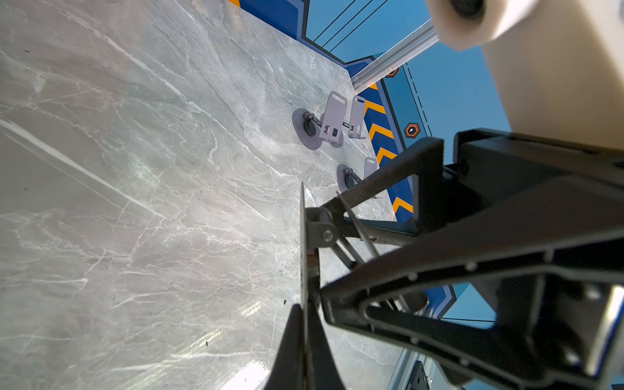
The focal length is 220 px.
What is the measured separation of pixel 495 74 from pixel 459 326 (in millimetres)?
98

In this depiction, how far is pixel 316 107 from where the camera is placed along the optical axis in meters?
0.489

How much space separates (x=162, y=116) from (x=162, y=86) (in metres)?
0.037

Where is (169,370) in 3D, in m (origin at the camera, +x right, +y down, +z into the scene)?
(-0.115, 0.143, 0.186)

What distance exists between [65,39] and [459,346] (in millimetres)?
346

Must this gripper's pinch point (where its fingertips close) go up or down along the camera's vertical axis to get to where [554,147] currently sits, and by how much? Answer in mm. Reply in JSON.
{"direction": "up", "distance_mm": 67}

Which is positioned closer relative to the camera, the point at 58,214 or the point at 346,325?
the point at 346,325

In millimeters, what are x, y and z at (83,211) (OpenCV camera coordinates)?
(-177, 14, 174)

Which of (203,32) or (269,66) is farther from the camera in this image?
(269,66)

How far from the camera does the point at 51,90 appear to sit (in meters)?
0.179

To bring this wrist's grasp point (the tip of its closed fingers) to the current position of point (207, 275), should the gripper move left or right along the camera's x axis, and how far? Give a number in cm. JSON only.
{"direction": "left", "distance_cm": 10.2}

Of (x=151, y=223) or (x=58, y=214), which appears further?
(x=151, y=223)

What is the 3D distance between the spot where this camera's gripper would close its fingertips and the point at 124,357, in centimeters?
17.3

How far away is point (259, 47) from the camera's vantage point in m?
0.398

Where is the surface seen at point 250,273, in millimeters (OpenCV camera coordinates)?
(-65, 93, 264)

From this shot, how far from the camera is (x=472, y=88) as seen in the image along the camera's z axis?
0.568 metres

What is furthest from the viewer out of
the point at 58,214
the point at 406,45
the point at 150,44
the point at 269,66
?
the point at 406,45

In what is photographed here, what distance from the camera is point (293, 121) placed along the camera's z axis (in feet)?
1.348

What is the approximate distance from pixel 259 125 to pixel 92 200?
21.9cm

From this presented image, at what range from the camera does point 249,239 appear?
27.6 cm

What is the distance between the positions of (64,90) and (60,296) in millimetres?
157

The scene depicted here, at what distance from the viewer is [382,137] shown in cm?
72.5

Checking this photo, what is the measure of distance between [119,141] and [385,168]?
235 millimetres

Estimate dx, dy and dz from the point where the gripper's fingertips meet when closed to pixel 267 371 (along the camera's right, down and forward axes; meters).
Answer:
(-0.042, 0.141, 0.153)

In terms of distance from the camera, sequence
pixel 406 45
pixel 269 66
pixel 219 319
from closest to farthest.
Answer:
1. pixel 219 319
2. pixel 269 66
3. pixel 406 45

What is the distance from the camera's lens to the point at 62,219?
0.540 feet

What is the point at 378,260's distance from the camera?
8.5cm
